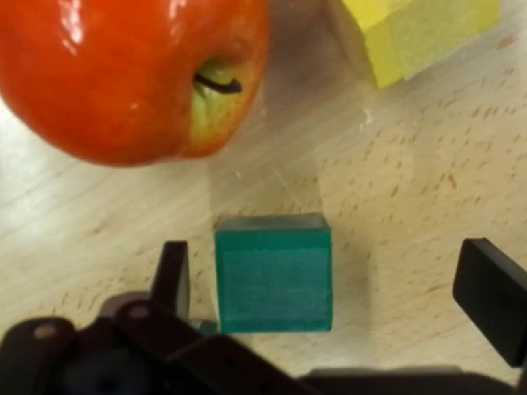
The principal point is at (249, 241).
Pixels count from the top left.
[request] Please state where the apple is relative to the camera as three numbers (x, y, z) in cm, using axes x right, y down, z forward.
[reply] -2.8, -3.9, 11.4
